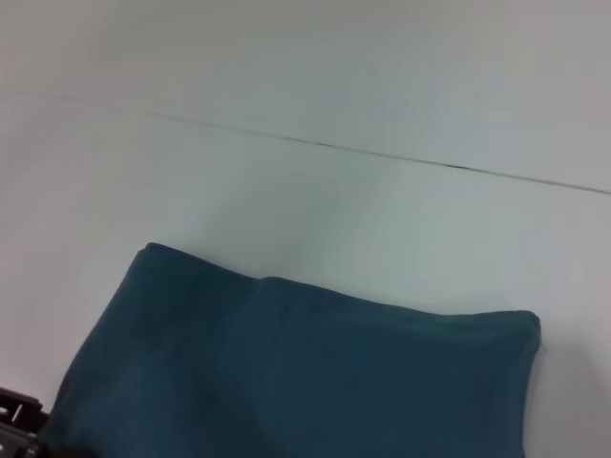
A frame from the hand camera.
Let me know whether the surface at (417, 113) is farther from the camera than 200 mm.
Options: No | Yes
Answer: Yes
Give the depth of the surface at (343, 105) relative to the camera.
Options: 491 mm | 127 mm | 200 mm | 313 mm
Answer: 491 mm
quick check: the surface at (125, 59) or the surface at (493, 222) closer to cam?
Options: the surface at (493, 222) | the surface at (125, 59)
Answer: the surface at (493, 222)
When you look at this photo, can you tell me which of the two, the surface at (119, 387) or the surface at (242, 32), is positioned farther away from the camera that took it?
Options: the surface at (119, 387) | the surface at (242, 32)
Answer: the surface at (242, 32)
What's the distance between the surface at (125, 59) and the surface at (119, 387)?
Options: 876 mm | 409 mm
Answer: 409 mm
How far does the camera sit from the surface at (410, 383)?
Options: 201 mm | 320 mm
Answer: 320 mm
How far does the surface at (417, 113) sit from the surface at (493, 222)?
Options: 219 mm | 127 mm
Answer: 127 mm
